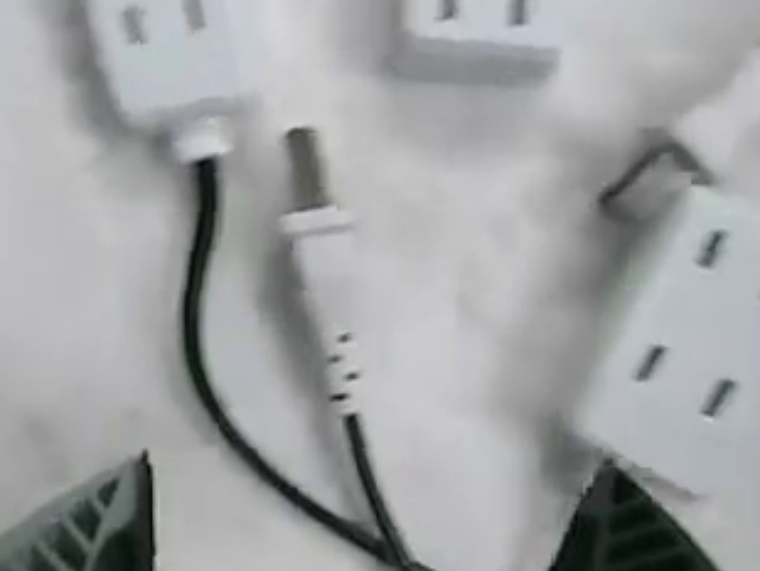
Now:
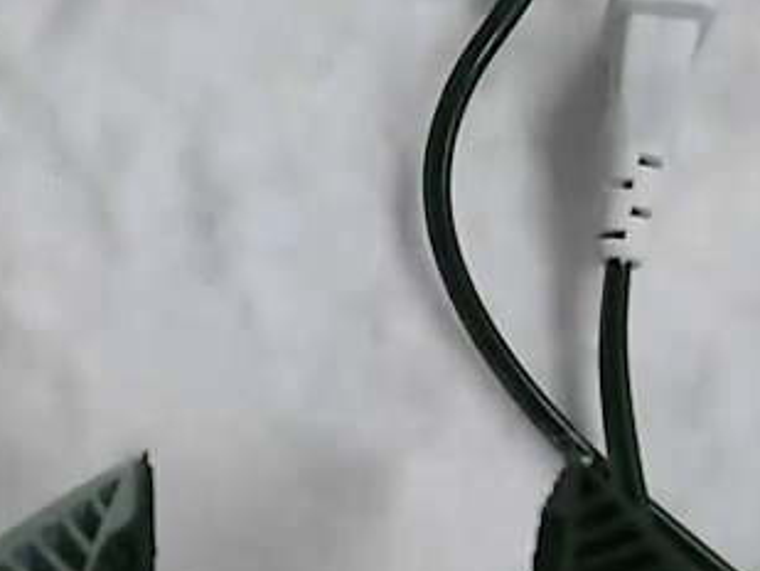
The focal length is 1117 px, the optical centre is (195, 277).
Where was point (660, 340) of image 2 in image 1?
[391, 443]
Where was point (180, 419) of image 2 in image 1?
out of view
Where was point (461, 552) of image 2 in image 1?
out of view
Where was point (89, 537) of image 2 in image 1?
on the gripper
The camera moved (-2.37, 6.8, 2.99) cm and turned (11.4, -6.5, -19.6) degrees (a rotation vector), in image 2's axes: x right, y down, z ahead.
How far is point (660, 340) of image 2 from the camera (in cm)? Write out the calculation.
Same point in image 1: (391, 443)
Lens distortion: small
With the camera's turn undone = (391, 443) rotated by (-11.4, 6.5, 19.6) degrees = (425, 768)
Disparity in y = 768 - 340 = 428 px
Pixels from centre = 768 - 277 = 491 px
Depth = (focal length · move down - pixels from centre · move ahead) / disparity = (1117 · 6.8 - 491 · 2.99) / 428 = (7595.6 - 1468.09) / 428 = 6127.51 / 428 = 14.3 cm
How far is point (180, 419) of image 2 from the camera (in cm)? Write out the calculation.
Same point in image 1: out of view, so can't triangulate
Depth by eye ≈ 15.7 cm
